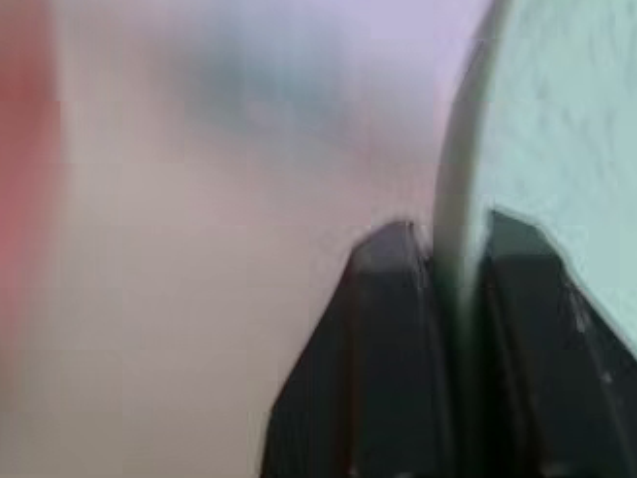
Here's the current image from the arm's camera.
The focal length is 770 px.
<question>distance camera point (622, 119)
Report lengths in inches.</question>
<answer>5.2 inches</answer>
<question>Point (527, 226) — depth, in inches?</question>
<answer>3.2 inches</answer>
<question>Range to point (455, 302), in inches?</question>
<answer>3.1 inches</answer>
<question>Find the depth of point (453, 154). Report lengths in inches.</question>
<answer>3.3 inches</answer>
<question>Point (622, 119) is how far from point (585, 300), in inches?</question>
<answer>2.8 inches</answer>
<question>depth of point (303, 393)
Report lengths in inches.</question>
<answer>2.7 inches</answer>
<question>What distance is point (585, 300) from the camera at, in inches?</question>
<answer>2.9 inches</answer>
